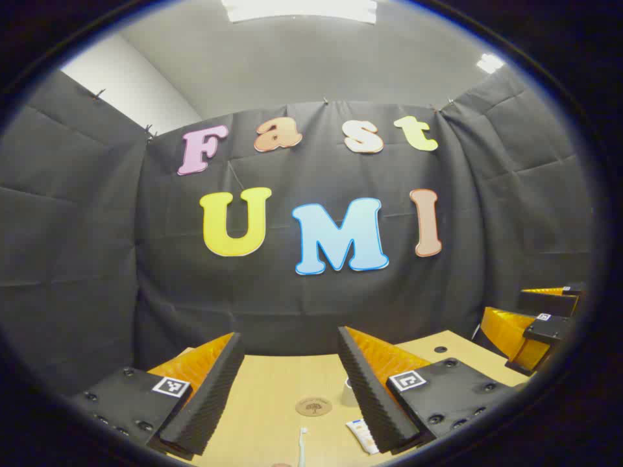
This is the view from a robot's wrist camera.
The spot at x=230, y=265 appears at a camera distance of 63.6 cm.
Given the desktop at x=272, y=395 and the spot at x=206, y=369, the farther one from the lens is the desktop at x=272, y=395.
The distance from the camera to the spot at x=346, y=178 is 69.4 cm.
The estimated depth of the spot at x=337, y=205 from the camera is 68.1 cm.
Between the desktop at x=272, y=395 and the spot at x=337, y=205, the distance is 68.9 cm.
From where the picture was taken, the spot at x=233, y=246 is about 64.9 cm away.
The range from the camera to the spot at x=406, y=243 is 66.5 cm.
